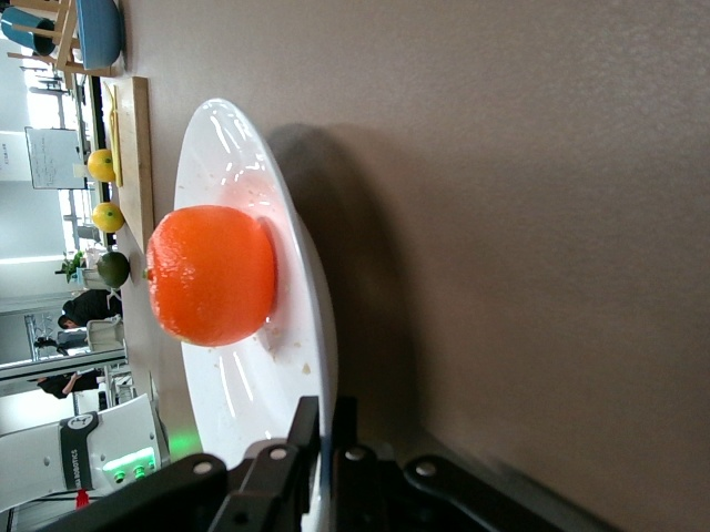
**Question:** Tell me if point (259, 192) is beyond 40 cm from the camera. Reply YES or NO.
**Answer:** NO

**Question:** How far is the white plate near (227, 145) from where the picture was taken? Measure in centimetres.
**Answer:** Somewhere near 21.1 cm.

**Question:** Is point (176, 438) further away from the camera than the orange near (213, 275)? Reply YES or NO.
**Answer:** YES

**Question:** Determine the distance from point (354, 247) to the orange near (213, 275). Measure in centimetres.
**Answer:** roughly 6.7 cm

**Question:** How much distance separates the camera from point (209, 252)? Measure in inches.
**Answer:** Somewhere near 7.4 in.

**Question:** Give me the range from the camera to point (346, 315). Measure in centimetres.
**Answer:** It's 17.5 cm away.

